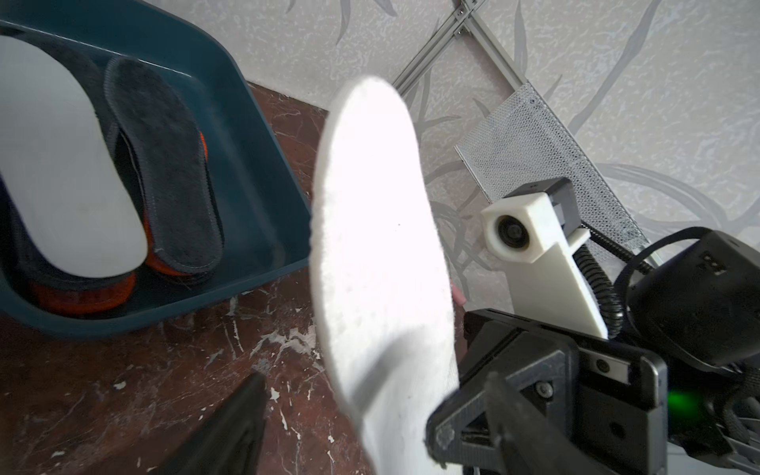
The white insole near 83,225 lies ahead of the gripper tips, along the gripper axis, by 11.5 centimeters.
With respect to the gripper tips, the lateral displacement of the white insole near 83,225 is 21.6 centimeters to the left.
